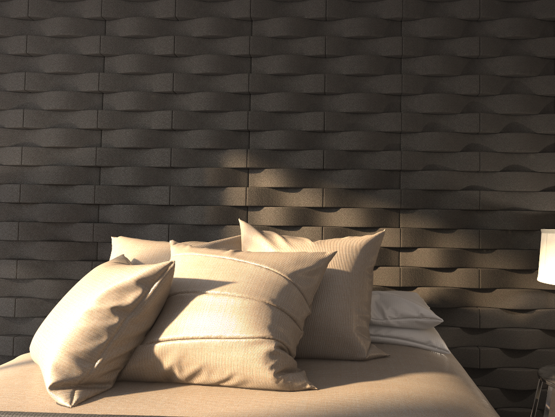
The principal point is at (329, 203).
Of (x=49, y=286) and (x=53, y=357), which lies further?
(x=49, y=286)

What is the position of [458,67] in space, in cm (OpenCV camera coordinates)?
(67, -71, 248)

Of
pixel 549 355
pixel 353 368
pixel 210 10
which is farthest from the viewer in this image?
pixel 210 10

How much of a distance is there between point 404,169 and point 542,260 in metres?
0.79

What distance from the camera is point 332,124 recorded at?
2.48 meters

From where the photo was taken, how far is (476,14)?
248 cm

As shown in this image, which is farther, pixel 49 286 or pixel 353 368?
pixel 49 286

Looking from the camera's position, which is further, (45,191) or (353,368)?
(45,191)

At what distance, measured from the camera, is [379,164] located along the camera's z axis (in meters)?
2.48

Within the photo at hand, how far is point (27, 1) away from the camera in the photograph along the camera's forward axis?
8.39 feet

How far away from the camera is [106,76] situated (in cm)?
253

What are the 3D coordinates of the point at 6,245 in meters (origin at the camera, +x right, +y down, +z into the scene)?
(-1.72, 0.22, 2.53)

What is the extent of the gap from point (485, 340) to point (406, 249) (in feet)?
2.00

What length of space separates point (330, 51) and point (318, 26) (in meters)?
0.17

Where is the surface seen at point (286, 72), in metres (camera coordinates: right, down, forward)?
(-0.22, -0.68, 2.49)

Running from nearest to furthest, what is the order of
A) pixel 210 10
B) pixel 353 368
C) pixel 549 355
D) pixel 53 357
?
pixel 53 357, pixel 353 368, pixel 549 355, pixel 210 10

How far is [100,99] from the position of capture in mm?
2566

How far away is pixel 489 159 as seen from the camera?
244 cm

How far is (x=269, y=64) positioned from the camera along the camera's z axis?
2.52 metres

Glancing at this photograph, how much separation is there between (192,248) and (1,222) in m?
1.49

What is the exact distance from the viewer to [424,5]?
8.23 ft

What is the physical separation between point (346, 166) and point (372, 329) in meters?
0.88

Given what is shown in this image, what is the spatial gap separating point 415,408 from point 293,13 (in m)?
2.05
